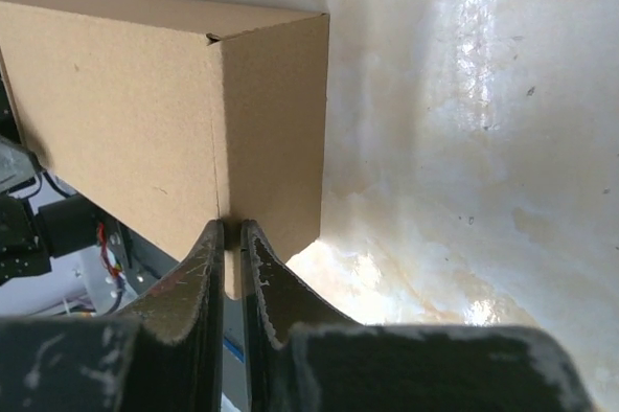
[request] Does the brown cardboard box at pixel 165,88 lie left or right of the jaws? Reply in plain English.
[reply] Left.
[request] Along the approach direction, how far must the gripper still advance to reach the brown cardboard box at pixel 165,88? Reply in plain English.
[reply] Still 30 millimetres.
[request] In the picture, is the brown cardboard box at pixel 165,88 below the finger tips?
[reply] No.
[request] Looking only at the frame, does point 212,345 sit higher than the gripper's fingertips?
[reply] No.
